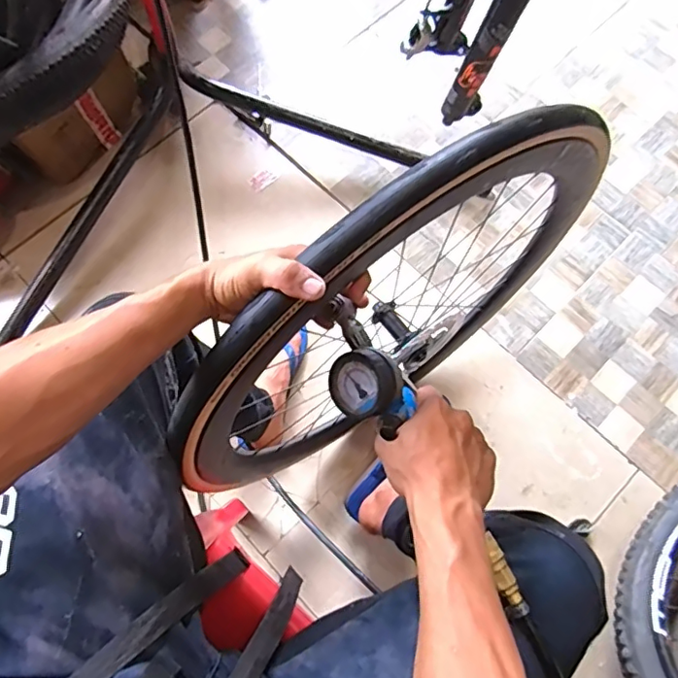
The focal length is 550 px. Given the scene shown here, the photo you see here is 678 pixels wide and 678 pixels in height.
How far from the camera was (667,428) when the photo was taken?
1.046m

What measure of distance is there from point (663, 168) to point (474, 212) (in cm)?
44.3

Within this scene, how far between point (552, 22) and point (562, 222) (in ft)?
2.626

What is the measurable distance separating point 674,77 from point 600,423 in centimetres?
86.2

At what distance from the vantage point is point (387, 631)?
1.581ft

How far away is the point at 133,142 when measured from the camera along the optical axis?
1.096 m

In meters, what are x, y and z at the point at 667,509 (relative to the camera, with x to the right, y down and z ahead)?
(0.577, 0.299, 0.967)

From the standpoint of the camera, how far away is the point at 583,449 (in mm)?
1044

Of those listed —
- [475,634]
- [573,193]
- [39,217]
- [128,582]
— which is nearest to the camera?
[475,634]

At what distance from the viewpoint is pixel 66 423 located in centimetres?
39.3

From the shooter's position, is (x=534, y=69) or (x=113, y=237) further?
(x=534, y=69)

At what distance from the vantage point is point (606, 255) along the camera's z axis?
116.1cm

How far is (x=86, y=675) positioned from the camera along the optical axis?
15.94 inches

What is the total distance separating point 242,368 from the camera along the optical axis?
476 mm

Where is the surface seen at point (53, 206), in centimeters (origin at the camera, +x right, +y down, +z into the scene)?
(-61.4, -28.5, 118.6)

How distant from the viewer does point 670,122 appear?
4.132ft

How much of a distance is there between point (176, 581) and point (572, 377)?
0.854 meters

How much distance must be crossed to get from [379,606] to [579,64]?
51.27 inches

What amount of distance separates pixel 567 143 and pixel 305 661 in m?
0.539

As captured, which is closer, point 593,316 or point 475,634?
point 475,634

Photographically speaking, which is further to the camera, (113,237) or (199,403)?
(113,237)

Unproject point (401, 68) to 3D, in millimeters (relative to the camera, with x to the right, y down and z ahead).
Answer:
(151, -654, 1331)

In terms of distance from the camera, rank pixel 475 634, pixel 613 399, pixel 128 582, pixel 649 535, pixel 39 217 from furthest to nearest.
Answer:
pixel 39 217, pixel 613 399, pixel 649 535, pixel 128 582, pixel 475 634
